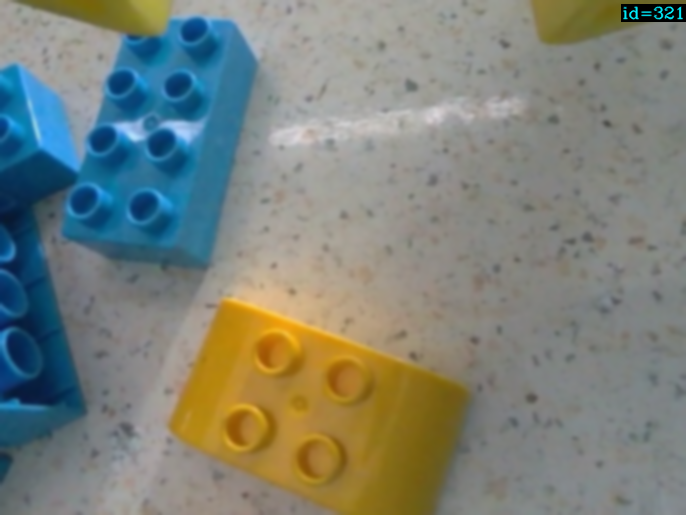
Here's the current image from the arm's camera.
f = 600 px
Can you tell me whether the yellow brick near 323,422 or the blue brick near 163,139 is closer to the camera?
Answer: yellow brick
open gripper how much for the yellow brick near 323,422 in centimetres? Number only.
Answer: 3
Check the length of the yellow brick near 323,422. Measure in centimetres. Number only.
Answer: 6
